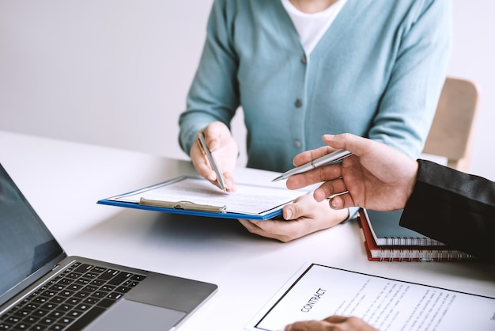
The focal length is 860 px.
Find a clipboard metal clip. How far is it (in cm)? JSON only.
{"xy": [183, 205], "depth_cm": 109.8}
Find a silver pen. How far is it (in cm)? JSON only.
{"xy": [316, 163], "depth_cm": 110.5}
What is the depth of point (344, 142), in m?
1.069
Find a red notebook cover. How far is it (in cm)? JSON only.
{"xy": [406, 250], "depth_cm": 109.3}
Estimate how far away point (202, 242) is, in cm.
114.5
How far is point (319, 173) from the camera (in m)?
1.153
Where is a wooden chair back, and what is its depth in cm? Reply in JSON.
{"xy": [454, 123], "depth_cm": 169.4}
